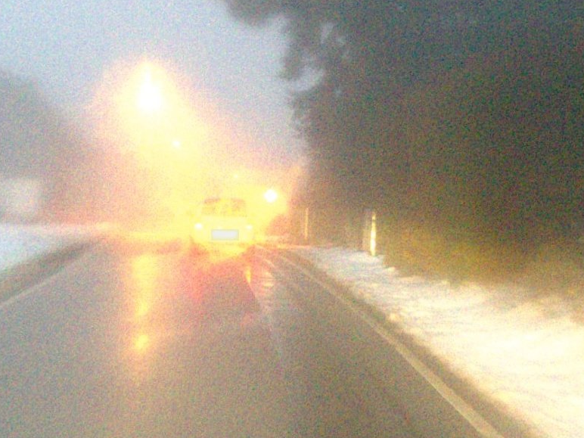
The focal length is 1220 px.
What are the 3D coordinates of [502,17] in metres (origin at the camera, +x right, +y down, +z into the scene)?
(4.76, -4.34, 27.41)

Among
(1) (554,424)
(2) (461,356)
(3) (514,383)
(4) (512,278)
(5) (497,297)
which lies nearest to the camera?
(1) (554,424)

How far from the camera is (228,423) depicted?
8274mm

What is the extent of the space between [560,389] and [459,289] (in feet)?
26.6

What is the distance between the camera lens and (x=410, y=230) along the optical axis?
65.9 feet

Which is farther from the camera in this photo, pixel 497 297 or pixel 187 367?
pixel 497 297

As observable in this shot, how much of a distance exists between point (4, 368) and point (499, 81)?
6.26 metres

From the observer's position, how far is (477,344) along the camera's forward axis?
495 inches

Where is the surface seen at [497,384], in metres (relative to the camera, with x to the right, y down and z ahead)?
(1.69, 1.30, 10.04)

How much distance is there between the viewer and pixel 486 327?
13956mm

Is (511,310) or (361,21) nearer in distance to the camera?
(511,310)

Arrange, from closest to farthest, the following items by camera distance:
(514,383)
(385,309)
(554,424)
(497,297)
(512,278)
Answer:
(554,424)
(514,383)
(512,278)
(497,297)
(385,309)

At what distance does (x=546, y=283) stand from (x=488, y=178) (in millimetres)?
1350

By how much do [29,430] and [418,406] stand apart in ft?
9.39

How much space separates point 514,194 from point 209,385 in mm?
4948

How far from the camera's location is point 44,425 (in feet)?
26.8

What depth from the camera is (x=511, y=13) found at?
27248mm

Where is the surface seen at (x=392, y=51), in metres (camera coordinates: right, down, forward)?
(2.95, -4.67, 35.52)

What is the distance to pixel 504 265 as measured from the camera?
1385 centimetres

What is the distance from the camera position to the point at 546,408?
8.78 meters

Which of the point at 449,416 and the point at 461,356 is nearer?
the point at 449,416

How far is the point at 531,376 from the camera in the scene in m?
10.4

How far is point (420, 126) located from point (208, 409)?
34.4 ft
